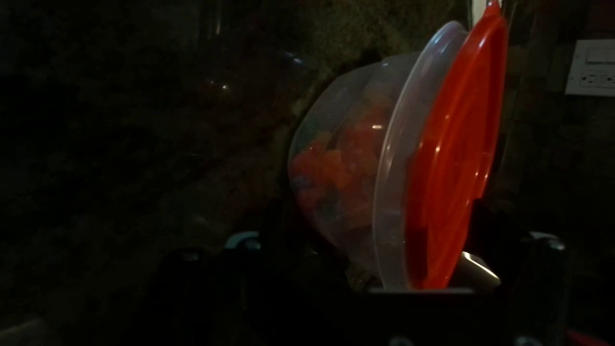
Input: I need to know which of point column 98, row 34 and point column 516, row 190 is farther from the camera.
(A) point column 98, row 34
(B) point column 516, row 190
Output: (B) point column 516, row 190
Input: Please tell me the depth of point column 377, row 145 as seen from the camera.
(A) 169 millimeters
(B) 341 millimeters
(C) 1382 millimeters
(D) 686 millimeters
Output: (A) 169 millimeters
Input: Between point column 167, row 117 and point column 2, row 269, which is further from where the shot was taken?
(A) point column 167, row 117
(B) point column 2, row 269
Output: (A) point column 167, row 117
Input: Q: distance between point column 377, row 145 and point column 516, row 190?
(A) 799 millimeters
(B) 1248 millimeters
Output: (A) 799 millimeters
